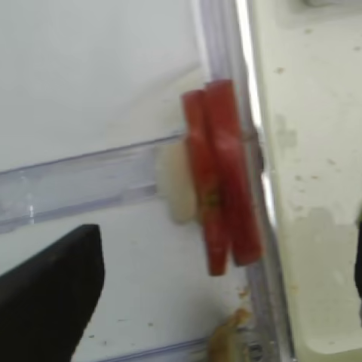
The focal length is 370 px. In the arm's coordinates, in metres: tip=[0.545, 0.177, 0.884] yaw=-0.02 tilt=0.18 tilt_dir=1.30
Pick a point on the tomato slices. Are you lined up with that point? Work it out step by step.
Tomato slices: pixel (220, 204)
Where the gripper would land: (224, 206)
Error right in the image ≈ -0.002 m
Error up in the image ≈ 0.000 m
Image right, in the arm's axes = (cos(yaw), sin(yaw)) = (cos(-0.02), sin(-0.02)) = (1.000, -0.020)
Image up, in the arm's axes = (-sin(yaw), cos(yaw)) = (0.020, 1.000)
Move = error right · image right + error up · image up = -0.002 · (1.000, -0.020) + 0.000 · (0.020, 1.000) = (-0.002, 0.000) m
New position = tip + move = (0.545, 0.177) + (-0.002, 0.000) = (0.543, 0.177) m
Length of the move = √((-0.002)² + 0.000²) = 0.002 m
Lined up (within 0.02 m)? 0.002 < 0.02, so yes
